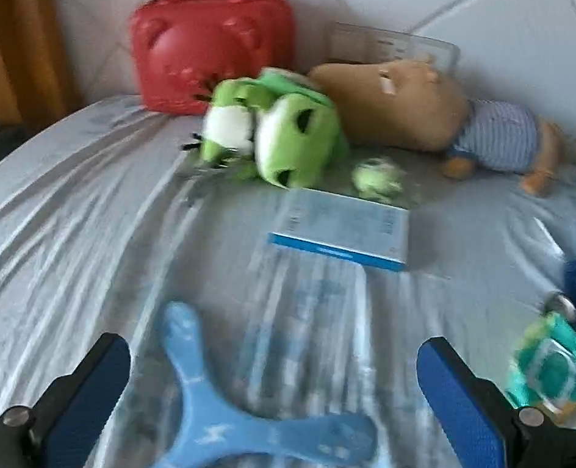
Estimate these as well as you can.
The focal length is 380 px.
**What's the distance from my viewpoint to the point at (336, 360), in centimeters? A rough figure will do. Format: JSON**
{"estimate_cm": 35}

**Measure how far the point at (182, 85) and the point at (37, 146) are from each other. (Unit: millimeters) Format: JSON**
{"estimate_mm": 326}

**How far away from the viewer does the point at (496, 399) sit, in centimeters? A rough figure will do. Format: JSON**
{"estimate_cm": 8}

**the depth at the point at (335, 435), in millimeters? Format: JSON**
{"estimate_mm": 292}

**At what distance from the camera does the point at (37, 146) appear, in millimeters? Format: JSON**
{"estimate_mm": 610}

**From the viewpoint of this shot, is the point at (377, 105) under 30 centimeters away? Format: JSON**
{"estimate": false}

